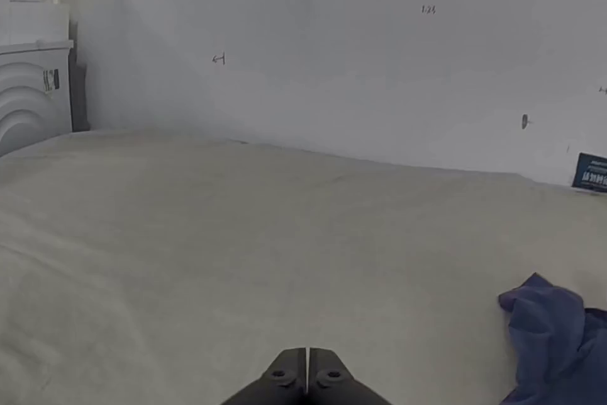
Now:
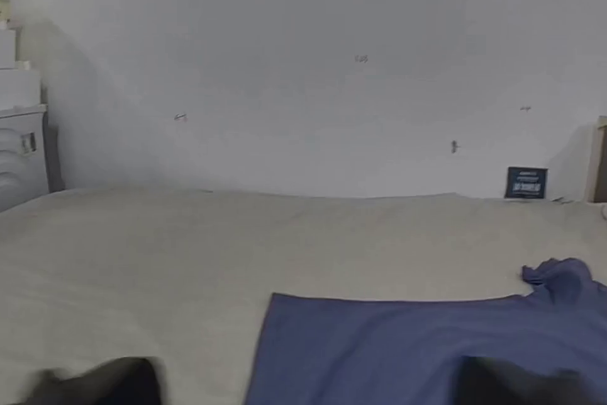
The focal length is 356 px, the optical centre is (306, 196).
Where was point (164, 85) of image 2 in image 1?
[203, 24]
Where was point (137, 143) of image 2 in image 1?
[169, 85]
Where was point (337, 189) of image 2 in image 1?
[388, 154]
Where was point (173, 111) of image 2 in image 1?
[211, 52]
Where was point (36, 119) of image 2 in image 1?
[62, 56]
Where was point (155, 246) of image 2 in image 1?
[169, 199]
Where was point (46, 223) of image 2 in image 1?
[55, 165]
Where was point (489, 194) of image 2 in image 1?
[556, 180]
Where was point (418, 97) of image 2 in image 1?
[489, 60]
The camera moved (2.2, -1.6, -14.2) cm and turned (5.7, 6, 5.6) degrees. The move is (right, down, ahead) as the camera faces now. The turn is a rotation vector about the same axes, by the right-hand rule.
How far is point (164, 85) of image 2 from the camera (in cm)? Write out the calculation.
Same point in image 1: (203, 24)
Lens distortion: too large to triangulate
Estimated depth ≈ 121.2 cm
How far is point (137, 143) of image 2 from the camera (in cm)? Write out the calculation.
Same point in image 1: (169, 85)
Lens distortion: too large to triangulate
Estimated depth ≈ 127.9 cm
